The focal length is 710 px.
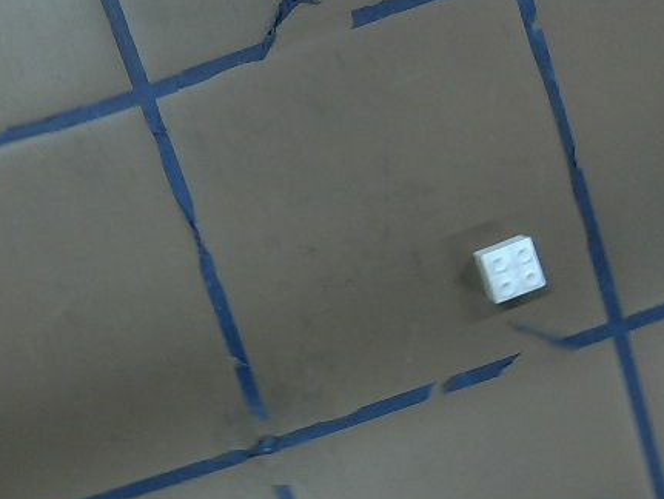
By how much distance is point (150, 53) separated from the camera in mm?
431

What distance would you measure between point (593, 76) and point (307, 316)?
9.19 inches

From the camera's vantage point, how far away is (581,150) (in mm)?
452

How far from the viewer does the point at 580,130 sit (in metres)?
0.451

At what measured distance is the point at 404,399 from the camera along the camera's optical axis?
1.511ft

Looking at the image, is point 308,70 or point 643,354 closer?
point 308,70

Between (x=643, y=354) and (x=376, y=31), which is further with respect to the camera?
(x=643, y=354)

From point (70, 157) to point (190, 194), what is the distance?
0.250 ft

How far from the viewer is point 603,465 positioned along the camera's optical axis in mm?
473

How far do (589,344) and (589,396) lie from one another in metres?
0.035

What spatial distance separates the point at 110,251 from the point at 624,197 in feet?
1.070

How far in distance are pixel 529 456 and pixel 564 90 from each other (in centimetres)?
23.7

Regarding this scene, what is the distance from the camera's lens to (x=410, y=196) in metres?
0.449

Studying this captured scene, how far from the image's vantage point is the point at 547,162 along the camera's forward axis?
0.451 m

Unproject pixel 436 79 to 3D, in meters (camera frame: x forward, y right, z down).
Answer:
(0.442, 0.064, -0.105)

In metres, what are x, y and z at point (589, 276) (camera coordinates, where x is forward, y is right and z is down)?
(0.460, 0.165, 0.017)

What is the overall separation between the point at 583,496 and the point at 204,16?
0.394 meters

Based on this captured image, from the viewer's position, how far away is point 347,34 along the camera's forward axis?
43.7 cm

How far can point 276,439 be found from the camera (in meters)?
0.459

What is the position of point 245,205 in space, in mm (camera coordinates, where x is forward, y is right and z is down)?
(443, -54, -27)
